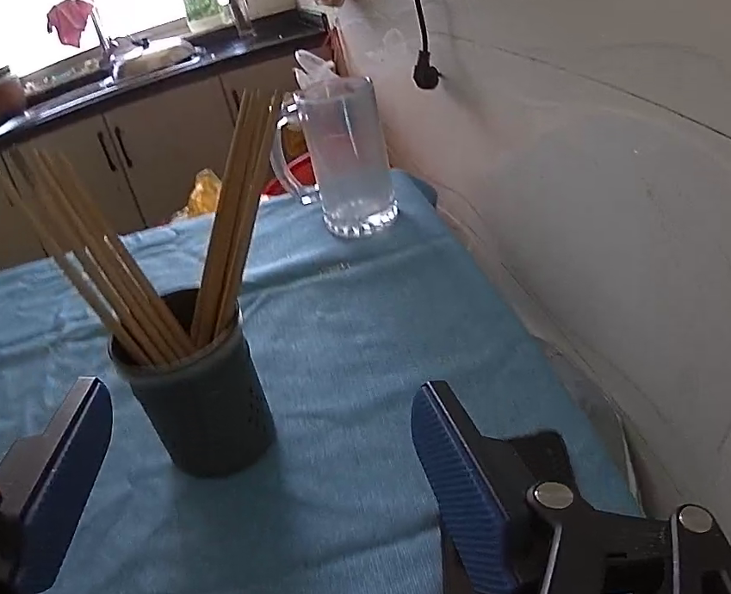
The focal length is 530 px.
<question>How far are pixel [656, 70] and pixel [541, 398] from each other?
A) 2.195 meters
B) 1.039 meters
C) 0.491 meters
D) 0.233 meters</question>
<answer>D</answer>
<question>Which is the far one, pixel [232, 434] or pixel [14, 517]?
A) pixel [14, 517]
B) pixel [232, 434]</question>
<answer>B</answer>
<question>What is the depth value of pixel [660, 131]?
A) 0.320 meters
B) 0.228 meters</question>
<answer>A</answer>
